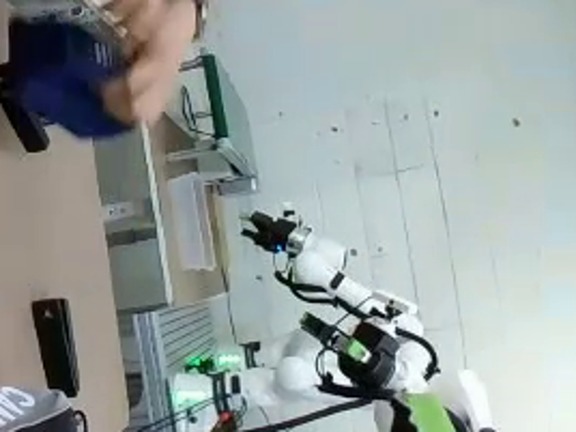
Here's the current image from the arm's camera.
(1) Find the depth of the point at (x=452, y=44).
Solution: 11.3 ft
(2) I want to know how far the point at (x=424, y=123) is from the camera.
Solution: 11.3 ft
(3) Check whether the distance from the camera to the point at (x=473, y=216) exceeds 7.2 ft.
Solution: yes
